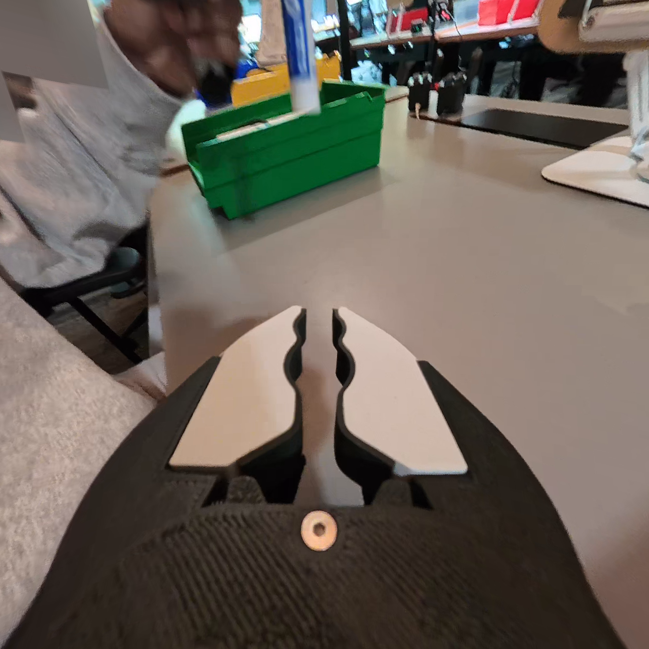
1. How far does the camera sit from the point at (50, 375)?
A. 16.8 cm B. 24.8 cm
B
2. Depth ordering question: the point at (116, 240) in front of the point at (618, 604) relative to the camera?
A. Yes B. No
B
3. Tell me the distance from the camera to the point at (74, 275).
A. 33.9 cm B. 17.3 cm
A
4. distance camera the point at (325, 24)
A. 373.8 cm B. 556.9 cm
A
